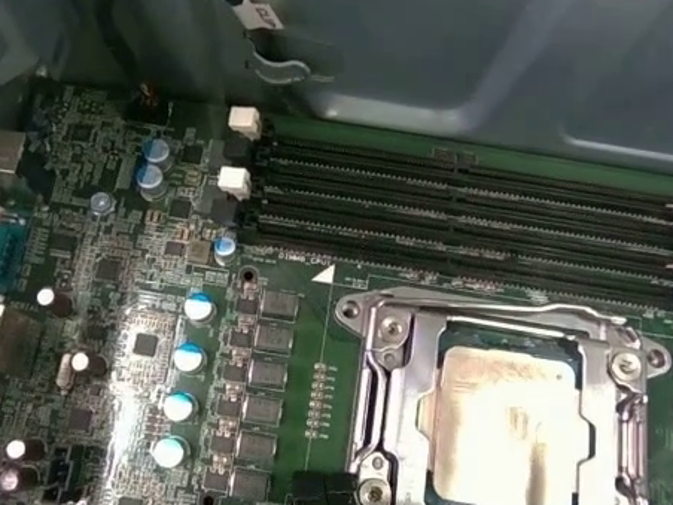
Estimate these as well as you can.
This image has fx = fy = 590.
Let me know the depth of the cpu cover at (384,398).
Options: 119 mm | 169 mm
169 mm
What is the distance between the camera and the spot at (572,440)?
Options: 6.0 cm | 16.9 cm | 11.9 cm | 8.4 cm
16.9 cm
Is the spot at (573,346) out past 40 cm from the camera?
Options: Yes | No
No
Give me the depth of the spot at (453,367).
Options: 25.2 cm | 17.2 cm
17.2 cm
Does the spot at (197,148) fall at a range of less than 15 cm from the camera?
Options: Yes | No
No
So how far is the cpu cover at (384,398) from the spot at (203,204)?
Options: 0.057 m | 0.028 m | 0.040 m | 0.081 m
0.081 m
